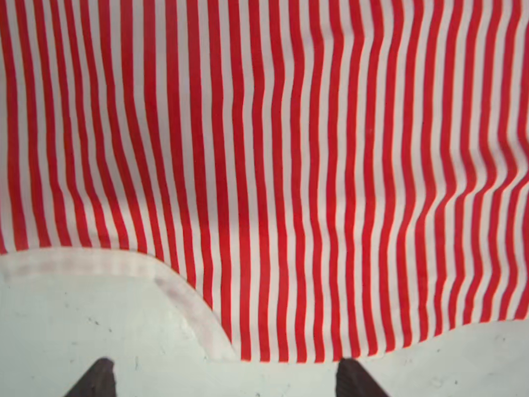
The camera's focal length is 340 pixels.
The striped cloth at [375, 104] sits 14 centimeters from the gripper's fingertips.
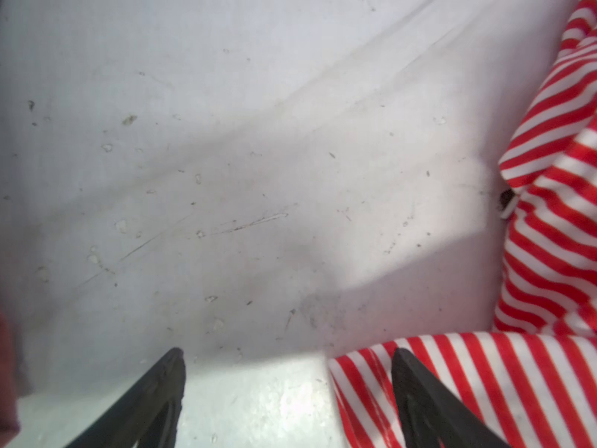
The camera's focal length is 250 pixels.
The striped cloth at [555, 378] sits 10 centimeters from the gripper's fingertips.
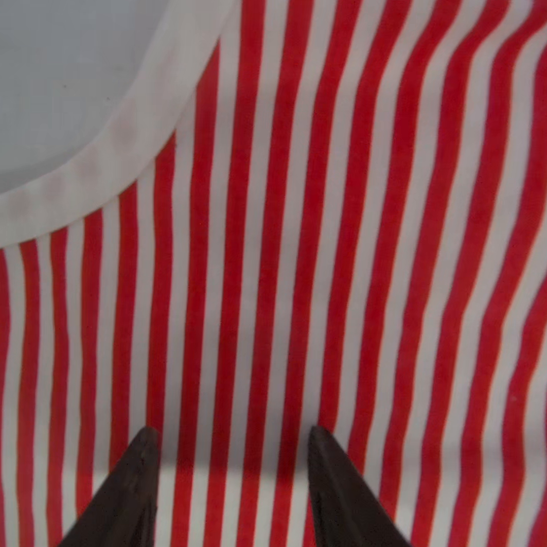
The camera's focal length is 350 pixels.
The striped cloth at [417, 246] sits 7 centimeters from the gripper's fingertips.
